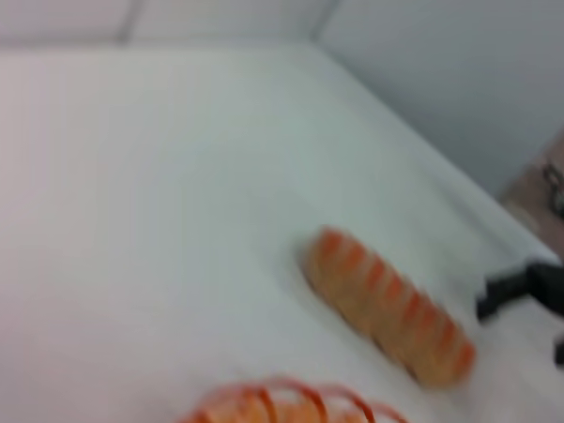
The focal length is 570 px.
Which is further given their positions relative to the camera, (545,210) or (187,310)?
(545,210)

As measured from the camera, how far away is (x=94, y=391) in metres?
0.257

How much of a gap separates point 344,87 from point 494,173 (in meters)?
0.265

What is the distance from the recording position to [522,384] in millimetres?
470

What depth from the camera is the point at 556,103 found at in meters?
0.795

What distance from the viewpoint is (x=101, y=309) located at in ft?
0.954

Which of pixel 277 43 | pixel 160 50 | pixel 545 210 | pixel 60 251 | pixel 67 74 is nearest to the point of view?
pixel 60 251

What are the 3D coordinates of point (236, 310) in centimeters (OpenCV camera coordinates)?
(-2.7, 6.0, 34.5)

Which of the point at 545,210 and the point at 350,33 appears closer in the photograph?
the point at 350,33

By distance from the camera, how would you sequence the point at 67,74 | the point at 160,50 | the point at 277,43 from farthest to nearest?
the point at 277,43 > the point at 160,50 > the point at 67,74

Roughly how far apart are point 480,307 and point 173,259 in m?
0.251

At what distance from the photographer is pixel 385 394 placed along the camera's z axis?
365mm

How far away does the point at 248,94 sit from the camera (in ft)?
1.913

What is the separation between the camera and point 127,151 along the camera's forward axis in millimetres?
399

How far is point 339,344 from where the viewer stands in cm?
37.6

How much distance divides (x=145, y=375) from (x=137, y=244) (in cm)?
8.8

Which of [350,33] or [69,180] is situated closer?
[69,180]

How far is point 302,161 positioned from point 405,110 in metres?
0.363

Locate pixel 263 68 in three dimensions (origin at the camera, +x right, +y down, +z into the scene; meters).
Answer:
(-0.022, -0.165, 0.659)

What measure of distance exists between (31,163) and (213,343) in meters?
0.152

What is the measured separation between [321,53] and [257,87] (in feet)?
0.832

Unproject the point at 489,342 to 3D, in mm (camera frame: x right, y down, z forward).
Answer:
(175, 111, 489)

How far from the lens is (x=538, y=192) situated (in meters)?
2.757
